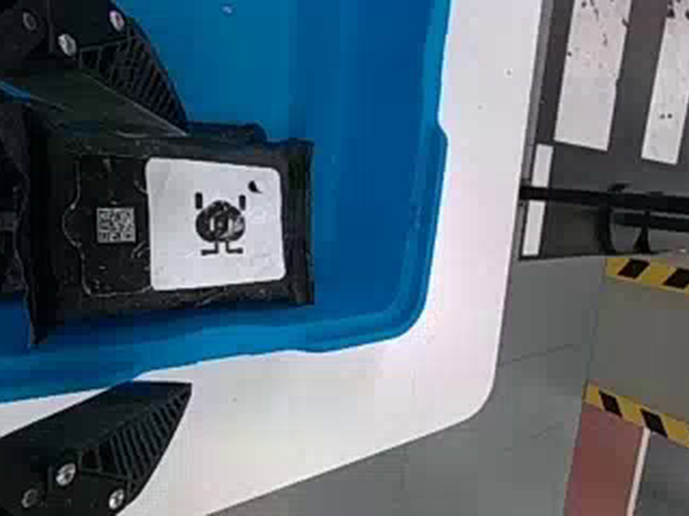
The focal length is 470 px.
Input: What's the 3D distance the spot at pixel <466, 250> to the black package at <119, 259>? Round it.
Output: 29 cm
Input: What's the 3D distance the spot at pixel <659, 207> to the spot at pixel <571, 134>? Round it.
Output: 64 cm
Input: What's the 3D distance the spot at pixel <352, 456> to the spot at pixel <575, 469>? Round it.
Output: 248 cm
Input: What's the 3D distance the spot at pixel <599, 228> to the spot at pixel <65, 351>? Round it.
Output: 225 cm
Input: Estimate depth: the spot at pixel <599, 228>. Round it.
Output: 205 cm
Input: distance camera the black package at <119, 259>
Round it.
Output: 19 cm
